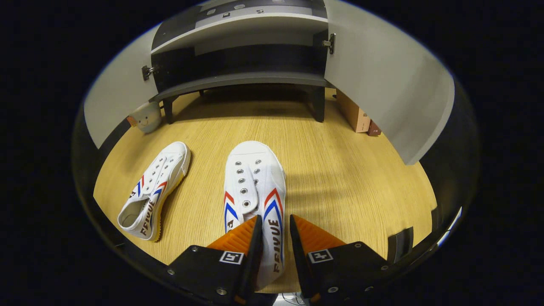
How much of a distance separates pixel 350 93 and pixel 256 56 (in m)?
0.46

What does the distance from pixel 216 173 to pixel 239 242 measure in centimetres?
16.0

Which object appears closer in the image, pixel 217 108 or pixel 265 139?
pixel 265 139

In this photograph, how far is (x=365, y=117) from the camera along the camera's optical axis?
0.877 feet

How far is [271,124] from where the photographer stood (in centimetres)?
31.9

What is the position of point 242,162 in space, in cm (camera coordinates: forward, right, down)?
(17.1, -3.9, 0.9)

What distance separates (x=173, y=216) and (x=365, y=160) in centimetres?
38.8

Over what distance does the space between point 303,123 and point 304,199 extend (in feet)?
0.71

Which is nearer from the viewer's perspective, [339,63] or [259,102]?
[339,63]

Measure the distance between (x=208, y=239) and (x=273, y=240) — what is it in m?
0.10

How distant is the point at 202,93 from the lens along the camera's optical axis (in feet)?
1.66

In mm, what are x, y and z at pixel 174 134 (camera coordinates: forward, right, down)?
(302, -281, -71)

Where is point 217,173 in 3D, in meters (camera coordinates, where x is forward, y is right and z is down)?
(0.219, -0.098, 0.034)

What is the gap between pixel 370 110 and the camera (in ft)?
0.38

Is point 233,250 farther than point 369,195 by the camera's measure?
No

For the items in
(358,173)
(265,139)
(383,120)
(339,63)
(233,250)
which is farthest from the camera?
(265,139)

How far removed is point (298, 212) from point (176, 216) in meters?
0.20

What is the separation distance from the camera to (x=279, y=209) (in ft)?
0.43

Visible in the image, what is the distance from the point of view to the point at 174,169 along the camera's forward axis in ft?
0.58

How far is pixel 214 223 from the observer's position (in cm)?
15.6

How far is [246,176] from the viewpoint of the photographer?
155 millimetres

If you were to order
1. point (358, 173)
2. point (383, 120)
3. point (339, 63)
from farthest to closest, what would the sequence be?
point (358, 173) → point (339, 63) → point (383, 120)

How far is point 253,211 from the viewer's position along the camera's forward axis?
13.2 centimetres
